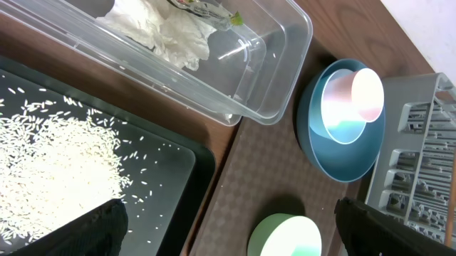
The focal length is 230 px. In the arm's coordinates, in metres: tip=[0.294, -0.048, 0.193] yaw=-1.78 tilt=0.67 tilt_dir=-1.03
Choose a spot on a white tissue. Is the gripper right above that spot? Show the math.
White tissue: pixel (160, 25)
Going straight down, the gripper lands at: (141, 153)
Offset right in the picture: about 0.012 m
Offset up in the picture: about 0.136 m
Picture right, in the arm's axes = (cos(yaw), sin(yaw)) = (cos(-1.78), sin(-1.78)) = (-0.208, -0.978)
Picture up, in the arm's axes = (-sin(yaw), cos(yaw)) = (0.978, -0.208)
Move = offset right * picture right + offset up * picture up = 0.012 * (-0.208, -0.978) + 0.136 * (0.978, -0.208) = (0.131, -0.040) m
New position = tip + move = (0.294, -0.048) + (0.131, -0.040) = (0.425, -0.088) m
Length of the move = sqrt(0.131^2 + (-0.040)^2) = 0.137 m
Lined up (within 0.02 m)? 0.137 >= 0.02, so no
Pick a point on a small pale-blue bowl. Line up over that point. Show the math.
Small pale-blue bowl: pixel (344, 161)
Going straight down, the gripper lands at: (141, 153)
Offset right in the picture: about 0.338 m
Offset up in the picture: about -0.029 m
Picture right, in the arm's axes = (cos(yaw), sin(yaw)) = (cos(-1.78), sin(-1.78)) = (-0.208, -0.978)
Picture up, in the arm's axes = (-sin(yaw), cos(yaw)) = (0.978, -0.208)
Move = offset right * picture right + offset up * picture up = 0.338 * (-0.208, -0.978) + (-0.029) * (0.978, -0.208) = (-0.099, -0.325) m
New position = tip + move = (0.294, -0.048) + (-0.099, -0.325) = (0.195, -0.373) m
Length of the move = sqrt((-0.099)^2 + (-0.325)^2) = 0.340 m
Lined up before moving (within 0.02 m)? 0.340 >= 0.02, so no
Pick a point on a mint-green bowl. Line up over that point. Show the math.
Mint-green bowl: pixel (286, 235)
Going straight down, the gripper lands at: (141, 153)
Offset right in the picture: about 0.220 m
Offset up in the picture: about -0.144 m
Picture right, in the arm's axes = (cos(yaw), sin(yaw)) = (cos(-1.78), sin(-1.78)) = (-0.208, -0.978)
Picture up, in the arm's axes = (-sin(yaw), cos(yaw)) = (0.978, -0.208)
Move = offset right * picture right + offset up * picture up = 0.220 * (-0.208, -0.978) + (-0.144) * (0.978, -0.208) = (-0.187, -0.185) m
New position = tip + move = (0.294, -0.048) + (-0.187, -0.185) = (0.107, -0.233) m
Length of the move = sqrt((-0.187)^2 + (-0.185)^2) = 0.263 m
Lined up before moving (within 0.02 m)? 0.263 >= 0.02, so no
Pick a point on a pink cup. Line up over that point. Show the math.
Pink cup: pixel (353, 96)
Going straight down, the gripper lands at: (141, 153)
Offset right in the picture: about 0.254 m
Offset up in the picture: about 0.074 m
Picture right, in the arm's axes = (cos(yaw), sin(yaw)) = (cos(-1.78), sin(-1.78)) = (-0.208, -0.978)
Picture up, in the arm's axes = (-sin(yaw), cos(yaw)) = (0.978, -0.208)
Move = offset right * picture right + offset up * picture up = 0.254 * (-0.208, -0.978) + 0.074 * (0.978, -0.208) = (0.020, -0.264) m
New position = tip + move = (0.294, -0.048) + (0.020, -0.264) = (0.314, -0.312) m
Length of the move = sqrt(0.020^2 + (-0.264)^2) = 0.265 m
Lined up before moving (within 0.02 m)? 0.265 >= 0.02, so no
